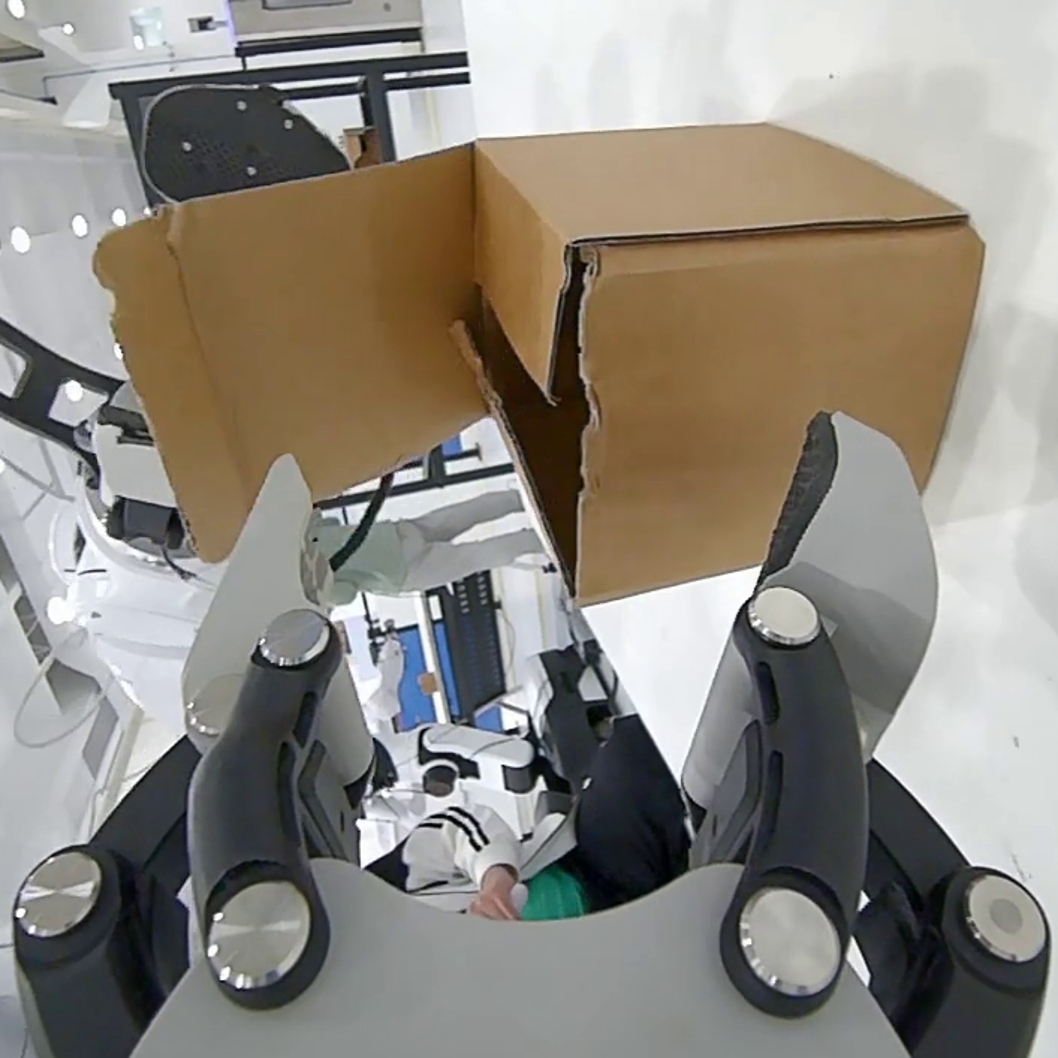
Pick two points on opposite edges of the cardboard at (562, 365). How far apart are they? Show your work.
True size ≈ 17.3 cm
Opposite edges: (162, 450), (977, 279)
Size in the image = √((977 - 162)² + (450 - 279)²) = 833 px
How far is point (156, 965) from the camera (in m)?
0.068
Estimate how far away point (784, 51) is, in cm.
19.0
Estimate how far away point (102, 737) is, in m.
4.578
